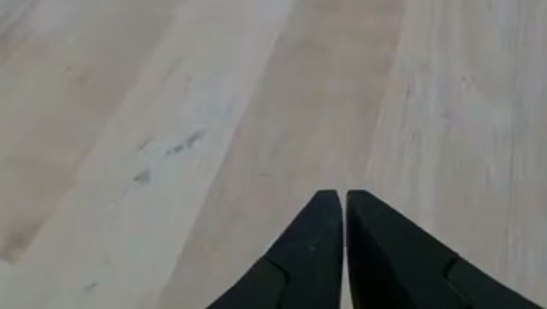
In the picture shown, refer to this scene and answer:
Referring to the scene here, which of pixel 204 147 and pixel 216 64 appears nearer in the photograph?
pixel 204 147

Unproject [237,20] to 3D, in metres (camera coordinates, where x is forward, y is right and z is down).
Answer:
(0.217, -0.015, -0.056)

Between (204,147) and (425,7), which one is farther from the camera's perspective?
(425,7)

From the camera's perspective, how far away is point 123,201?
171mm

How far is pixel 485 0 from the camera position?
21.8 centimetres

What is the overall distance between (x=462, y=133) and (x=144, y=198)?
0.355 ft

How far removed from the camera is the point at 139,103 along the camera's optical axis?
0.19 m

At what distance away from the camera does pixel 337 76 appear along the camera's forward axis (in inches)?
7.76

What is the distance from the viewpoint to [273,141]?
18.1cm

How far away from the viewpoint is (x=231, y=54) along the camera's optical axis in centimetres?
20.6

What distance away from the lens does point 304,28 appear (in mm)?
213

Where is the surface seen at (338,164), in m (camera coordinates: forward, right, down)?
(0.175, 0.022, 0.003)

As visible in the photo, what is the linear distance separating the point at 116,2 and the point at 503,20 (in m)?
0.16

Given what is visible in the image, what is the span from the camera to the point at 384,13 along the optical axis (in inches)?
8.50

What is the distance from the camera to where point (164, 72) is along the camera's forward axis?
202mm

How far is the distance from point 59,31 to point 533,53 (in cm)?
19.1

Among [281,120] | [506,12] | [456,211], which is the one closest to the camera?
[456,211]

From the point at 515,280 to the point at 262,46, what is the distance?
12.2 cm

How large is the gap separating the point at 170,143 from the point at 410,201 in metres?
0.08

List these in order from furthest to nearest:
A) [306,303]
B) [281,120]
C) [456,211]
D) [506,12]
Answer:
[506,12]
[281,120]
[456,211]
[306,303]

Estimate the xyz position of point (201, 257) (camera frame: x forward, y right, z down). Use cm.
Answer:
(15.9, -2.1, 3.0)

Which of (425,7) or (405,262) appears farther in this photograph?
(425,7)
